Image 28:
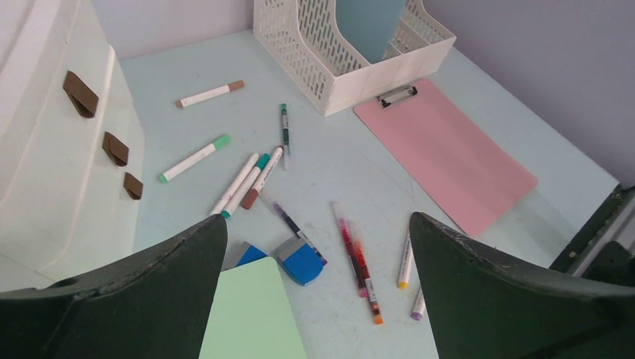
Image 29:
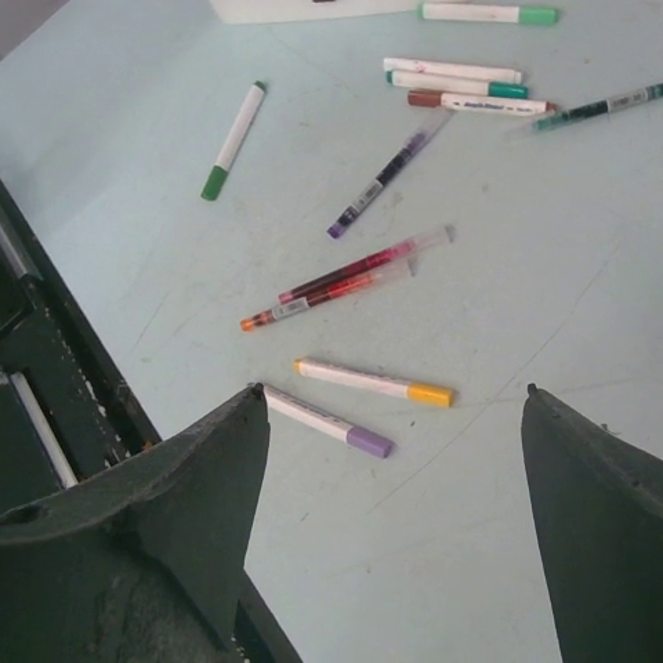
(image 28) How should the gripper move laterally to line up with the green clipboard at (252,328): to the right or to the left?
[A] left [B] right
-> A
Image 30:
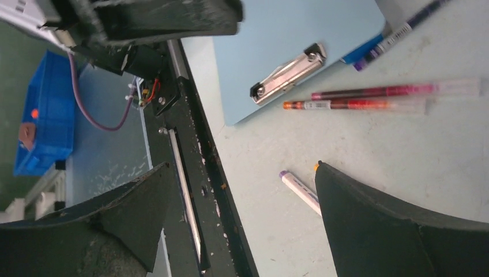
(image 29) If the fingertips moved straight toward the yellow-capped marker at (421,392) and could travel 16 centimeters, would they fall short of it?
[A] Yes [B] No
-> A
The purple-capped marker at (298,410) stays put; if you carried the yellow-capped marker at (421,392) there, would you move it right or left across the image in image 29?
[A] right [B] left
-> B
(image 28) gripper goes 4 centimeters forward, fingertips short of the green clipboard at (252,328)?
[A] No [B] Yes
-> A
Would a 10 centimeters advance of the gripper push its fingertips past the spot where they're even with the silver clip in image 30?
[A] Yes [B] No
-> B
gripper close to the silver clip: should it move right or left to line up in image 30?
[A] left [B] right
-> B
